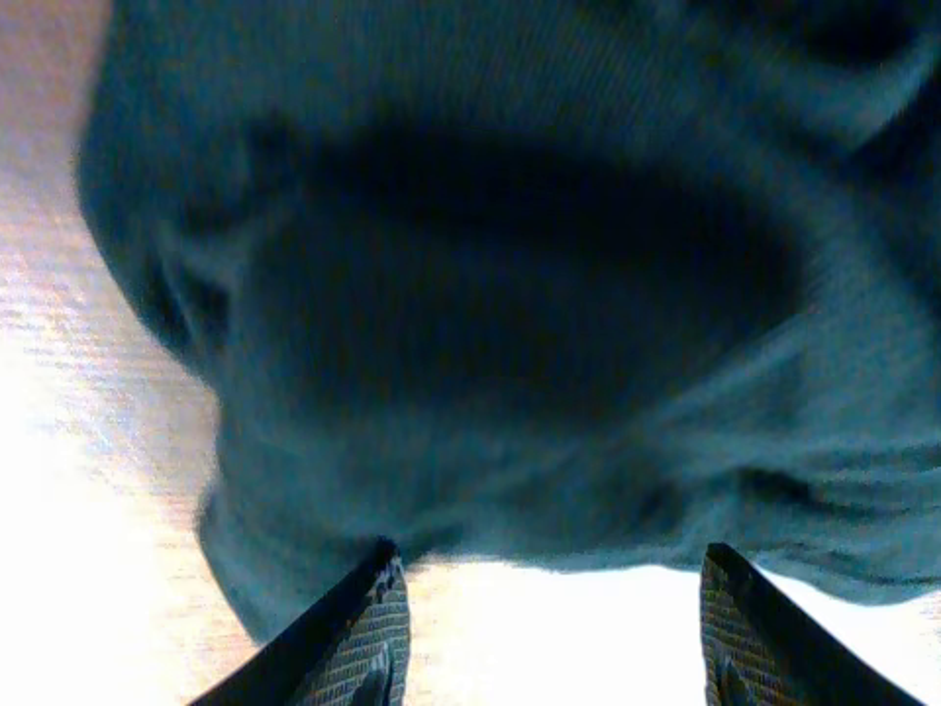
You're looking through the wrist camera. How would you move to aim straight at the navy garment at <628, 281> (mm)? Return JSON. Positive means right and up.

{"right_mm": 12, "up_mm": 38}

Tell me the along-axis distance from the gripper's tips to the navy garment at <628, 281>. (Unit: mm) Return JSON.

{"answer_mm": 26}

